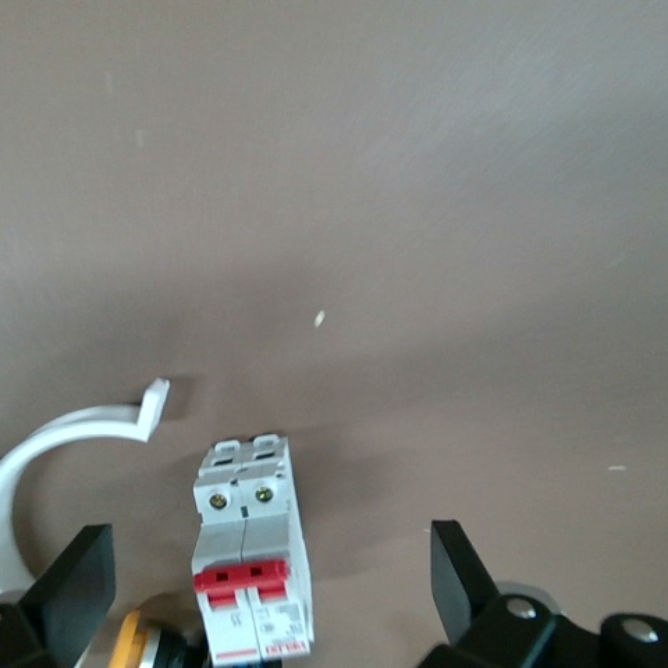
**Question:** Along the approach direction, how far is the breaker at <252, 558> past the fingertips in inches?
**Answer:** It's 0.8 inches.

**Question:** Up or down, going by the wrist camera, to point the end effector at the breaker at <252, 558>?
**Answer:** Down in the wrist-cam view.

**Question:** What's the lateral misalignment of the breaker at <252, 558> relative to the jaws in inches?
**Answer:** Just about 0.3 inches to the left.

